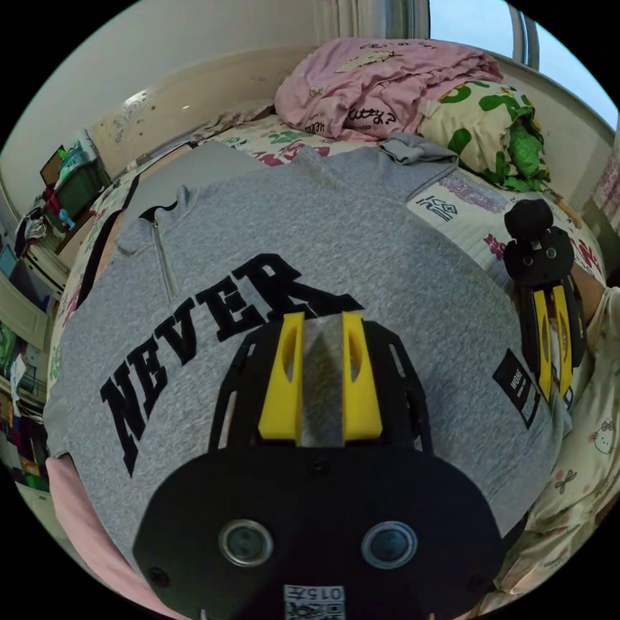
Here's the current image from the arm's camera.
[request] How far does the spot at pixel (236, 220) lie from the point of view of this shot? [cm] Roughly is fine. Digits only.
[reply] 32
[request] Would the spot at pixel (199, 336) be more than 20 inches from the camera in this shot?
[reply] no
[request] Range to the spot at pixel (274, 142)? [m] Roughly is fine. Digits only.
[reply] 0.59
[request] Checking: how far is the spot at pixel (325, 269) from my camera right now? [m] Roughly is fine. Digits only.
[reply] 0.24
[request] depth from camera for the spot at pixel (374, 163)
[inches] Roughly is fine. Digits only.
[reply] 16
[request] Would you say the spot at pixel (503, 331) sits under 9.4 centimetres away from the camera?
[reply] no
